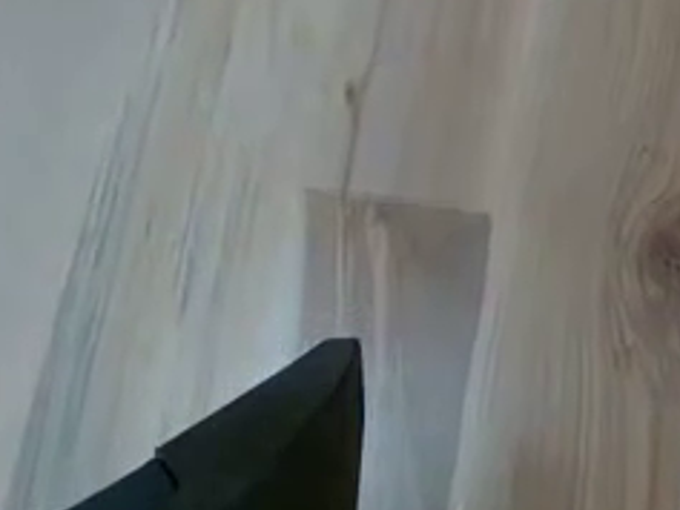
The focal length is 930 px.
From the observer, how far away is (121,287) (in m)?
0.203

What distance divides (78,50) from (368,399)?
10.5 cm

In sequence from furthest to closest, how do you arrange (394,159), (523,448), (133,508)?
1. (394,159)
2. (523,448)
3. (133,508)

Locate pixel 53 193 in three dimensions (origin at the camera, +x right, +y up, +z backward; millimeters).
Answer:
(-61, 14, -212)

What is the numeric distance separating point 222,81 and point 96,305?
0.182 feet

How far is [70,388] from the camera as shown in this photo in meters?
0.200

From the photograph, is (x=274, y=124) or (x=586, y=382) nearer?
(x=586, y=382)

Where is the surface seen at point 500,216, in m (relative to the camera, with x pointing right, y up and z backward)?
(0.034, 0.008, -0.191)

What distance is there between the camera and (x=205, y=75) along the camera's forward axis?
213 millimetres

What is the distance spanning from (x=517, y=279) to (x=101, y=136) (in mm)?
97

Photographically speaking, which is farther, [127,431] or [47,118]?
[47,118]

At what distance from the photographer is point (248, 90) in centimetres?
21.0

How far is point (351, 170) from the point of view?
0.200 meters

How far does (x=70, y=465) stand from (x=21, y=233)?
0.169 feet

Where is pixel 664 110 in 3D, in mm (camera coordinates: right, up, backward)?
(69, 31, -189)

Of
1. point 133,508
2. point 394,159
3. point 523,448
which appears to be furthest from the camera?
point 394,159

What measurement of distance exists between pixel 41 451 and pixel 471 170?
0.104m

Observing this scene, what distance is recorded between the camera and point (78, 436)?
19.6cm

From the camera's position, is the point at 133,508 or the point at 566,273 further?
the point at 566,273

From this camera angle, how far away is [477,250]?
19.0cm

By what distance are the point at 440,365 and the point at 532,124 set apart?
0.055 metres

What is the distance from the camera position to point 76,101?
21.7 cm

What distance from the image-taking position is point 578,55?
19.6 cm
